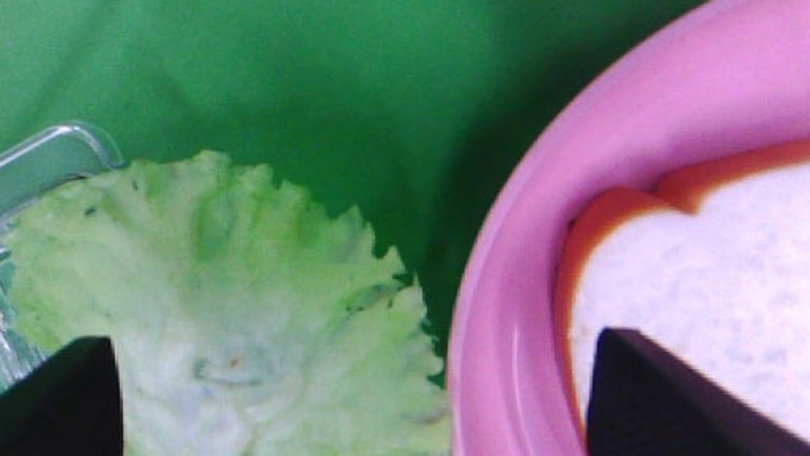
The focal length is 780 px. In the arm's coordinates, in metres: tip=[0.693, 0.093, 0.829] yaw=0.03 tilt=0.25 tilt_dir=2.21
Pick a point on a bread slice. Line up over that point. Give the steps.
Bread slice: pixel (730, 264)
Spot straight below the gripper: (380, 291)
Offset right in the image ≈ 0.077 m
Offset up in the image ≈ 0.006 m
Image right, in the arm's axes = (cos(yaw), sin(yaw)) = (cos(0.03), sin(0.03)) = (1.000, 0.030)
Image up, in the arm's axes = (-sin(yaw), cos(yaw)) = (-0.030, 1.000)
Move = offset right * image right + offset up * image up = 0.077 * (1.000, 0.030) + 0.006 * (-0.030, 1.000) = (0.077, 0.008) m
Target = tip + move = (0.693, 0.093) + (0.077, 0.008) = (0.770, 0.101) m
Distance to move = sqrt(0.077^2 + 0.008^2) = 0.077 m
Lined up before the move (within 0.02 m)? 0.077 >= 0.02, so no
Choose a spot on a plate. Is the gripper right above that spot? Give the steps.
Plate: pixel (755, 68)
Spot straight below the gripper: (380, 291)
Offset right in the image ≈ 0.083 m
Offset up in the image ≈ 0.049 m
Image right, in the arm's axes = (cos(yaw), sin(yaw)) = (cos(0.03), sin(0.03)) = (1.000, 0.030)
Image up, in the arm's axes = (-sin(yaw), cos(yaw)) = (-0.030, 1.000)
Move = offset right * image right + offset up * image up = 0.083 * (1.000, 0.030) + 0.049 * (-0.030, 1.000) = (0.082, 0.051) m
Target = tip + move = (0.693, 0.093) + (0.082, 0.051) = (0.775, 0.144) m
Distance to move = sqrt(0.082^2 + 0.051^2) = 0.097 m
Lined up (within 0.02 m)? 0.097 >= 0.02, so no
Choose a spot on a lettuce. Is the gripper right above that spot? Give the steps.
Lettuce: pixel (286, 422)
Spot straight below the gripper: (380, 291)
Offset right in the image ≈ -0.019 m
Offset up in the image ≈ -0.028 m
Image right, in the arm's axes = (cos(yaw), sin(yaw)) = (cos(0.03), sin(0.03)) = (1.000, 0.030)
Image up, in the arm's axes = (-sin(yaw), cos(yaw)) = (-0.030, 1.000)
Move = offset right * image right + offset up * image up = -0.019 * (1.000, 0.030) + (-0.028) * (-0.030, 1.000) = (-0.018, -0.029) m
Target = tip + move = (0.693, 0.093) + (-0.018, -0.029) = (0.675, 0.064) m
Distance to move = sqrt((-0.018)^2 + (-0.029)^2) = 0.034 m
Lined up (within 0.02 m)? 0.034 >= 0.02, so no
